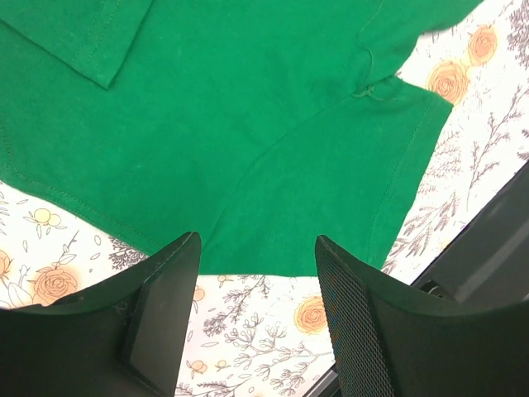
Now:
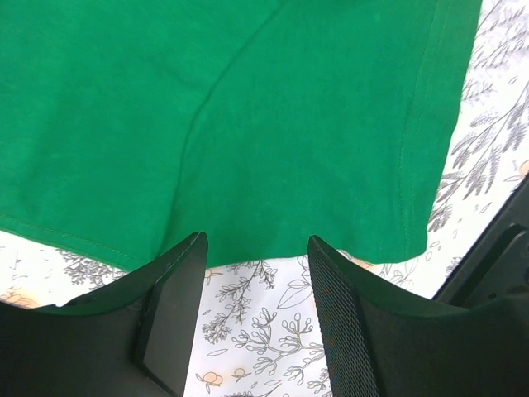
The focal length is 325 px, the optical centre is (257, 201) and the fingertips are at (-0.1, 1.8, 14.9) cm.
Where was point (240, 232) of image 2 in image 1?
[256, 251]
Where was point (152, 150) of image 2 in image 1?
[214, 179]
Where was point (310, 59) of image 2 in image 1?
[335, 145]
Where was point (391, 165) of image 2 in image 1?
[367, 225]
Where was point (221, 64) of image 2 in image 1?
[279, 133]
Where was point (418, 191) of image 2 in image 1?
[380, 246]
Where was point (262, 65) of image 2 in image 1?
[305, 141]
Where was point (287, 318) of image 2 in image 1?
[270, 324]
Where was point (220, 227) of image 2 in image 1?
[243, 245]
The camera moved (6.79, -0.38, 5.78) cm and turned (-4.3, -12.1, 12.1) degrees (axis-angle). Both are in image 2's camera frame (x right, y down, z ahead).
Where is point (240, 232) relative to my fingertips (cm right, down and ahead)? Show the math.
In image 1: (256, 251)
Lens distortion: small
With the camera's turn undone = (256, 251) rotated by (4.3, 12.1, -12.1) degrees = (333, 219)
Shift in x = 333 - 240 = 93 px
Pixels from centre = 333 - 257 = 76 px
Depth = (focal length * move right - pixels from centre * move ahead) / shift = (325 * 6.79 - 76 * 5.78) / 93 = (2206.75 - 439.28) / 93 = 1767.47 / 93 = 19.0 cm
Right of the camera = (x - centre x) * depth / focal length = (240 - 257) * 19.0 / 325 = -1.0 cm
Down from the camera = (y - centre y) * depth / focal length = (232 - 201) * 19.0 / 325 = 1.8 cm
Offset = (right, down, depth) - fingertips = (-1.0, 1.8, 19.0) - (-0.1, 1.8, 14.9) = (-0.9, 0.0, 4.1) cm
Would closing now pinch that exact spot? no
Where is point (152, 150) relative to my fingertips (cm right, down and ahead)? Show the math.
In image 1: (214, 179)
Lens distortion: small
With the camera's turn undone = (214, 179) rotated by (4.3, 12.1, -12.1) degrees = (276, 157)
Shift in x = 276 - 152 = 124 px
Pixels from centre = 276 - 257 = 19 px
Depth = (focal length * move right - pixels from centre * move ahead) / shift = (325 * 6.79 - 19 * 5.78) / 124 = (2206.75 - 109.82) / 124 = 2096.93 / 124 = 16.9 cm
Right of the camera = (x - centre x) * depth / focal length = (152 - 257) * 16.9 / 325 = -5.5 cm
Down from the camera = (y - centre y) * depth / focal length = (150 - 201) * 16.9 / 325 = -2.7 cm
Offset = (right, down, depth) - fingertips = (-5.5, -2.7, 16.9) - (-0.1, 1.8, 14.9) = (-5.4, -4.5, 2.0) cm
Would closing now pinch that exact spot? no
